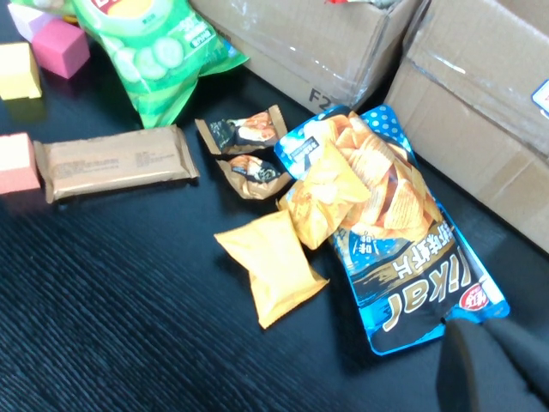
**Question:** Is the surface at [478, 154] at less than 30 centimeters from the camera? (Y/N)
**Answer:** N

